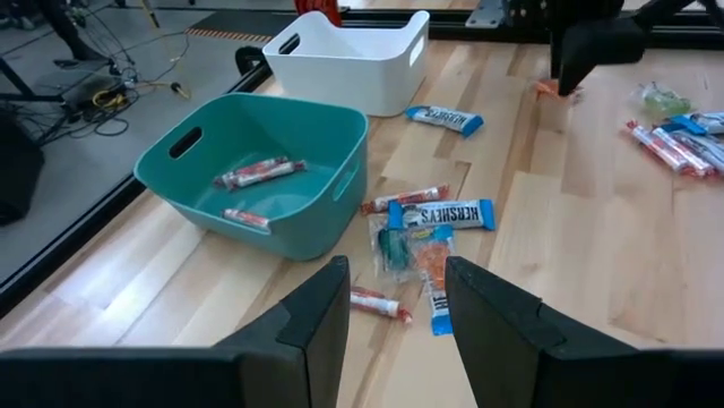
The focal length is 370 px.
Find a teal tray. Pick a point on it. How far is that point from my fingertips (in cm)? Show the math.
Where the fingertips would meet: pixel (399, 271), depth ≈ 11.0 cm
Teal tray: pixel (250, 128), depth ≈ 42.3 cm
Forward = object depth - fingertip depth = 42.3 - 11.0 = 31.3 cm
Right of the fingertips ≈ -14.3 cm
Down from the fingertips ≈ -11.0 cm
Distance = √(forward² + right² + down²) = √(31.3² + (-14.3)² + (-11.0)²) = 36.1 cm
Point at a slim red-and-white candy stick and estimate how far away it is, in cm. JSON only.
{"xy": [368, 300], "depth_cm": 28.5}
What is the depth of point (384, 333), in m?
0.275
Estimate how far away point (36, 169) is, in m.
2.047
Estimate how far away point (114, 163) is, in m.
2.036
